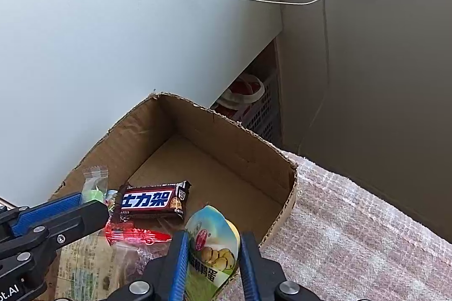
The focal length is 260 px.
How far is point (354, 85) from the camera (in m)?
0.50
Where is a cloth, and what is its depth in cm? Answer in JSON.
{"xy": [349, 246], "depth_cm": 18.8}
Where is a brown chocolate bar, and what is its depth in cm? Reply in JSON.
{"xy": [153, 201], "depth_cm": 22.6}
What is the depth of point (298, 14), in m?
0.46
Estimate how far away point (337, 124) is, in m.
0.64
